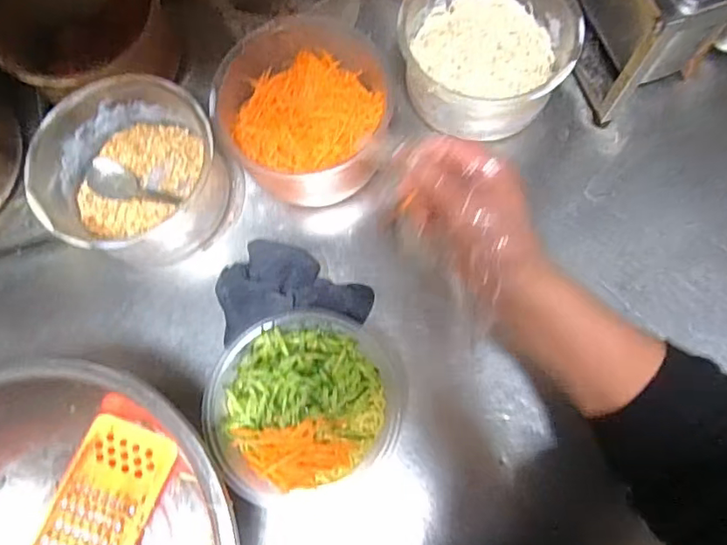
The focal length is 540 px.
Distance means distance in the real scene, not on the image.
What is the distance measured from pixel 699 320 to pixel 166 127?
1.969 feet

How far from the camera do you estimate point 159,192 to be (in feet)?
1.962

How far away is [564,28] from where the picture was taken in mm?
548

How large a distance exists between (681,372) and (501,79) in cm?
34.9

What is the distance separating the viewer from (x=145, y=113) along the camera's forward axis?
576 millimetres

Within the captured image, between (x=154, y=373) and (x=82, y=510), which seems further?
(x=154, y=373)

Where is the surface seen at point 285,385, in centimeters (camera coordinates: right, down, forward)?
(-6.7, 9.7, 46.5)

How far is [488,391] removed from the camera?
526 mm

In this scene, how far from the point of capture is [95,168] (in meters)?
0.589

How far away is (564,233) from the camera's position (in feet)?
1.861

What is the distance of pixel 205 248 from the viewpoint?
1.899ft

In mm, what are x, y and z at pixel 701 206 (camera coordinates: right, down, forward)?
(353, -69, 563)

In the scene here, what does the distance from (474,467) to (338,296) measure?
0.208 meters

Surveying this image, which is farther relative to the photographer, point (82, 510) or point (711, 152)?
point (711, 152)

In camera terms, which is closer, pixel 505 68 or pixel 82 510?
pixel 82 510

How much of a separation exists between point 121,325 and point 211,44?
1.142 ft

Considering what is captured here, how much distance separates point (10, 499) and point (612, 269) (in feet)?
2.115

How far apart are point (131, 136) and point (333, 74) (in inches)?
9.14

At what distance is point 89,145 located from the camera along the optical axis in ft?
1.904

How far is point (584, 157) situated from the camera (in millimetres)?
582

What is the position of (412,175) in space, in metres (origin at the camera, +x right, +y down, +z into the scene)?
(0.034, -0.068, 0.378)
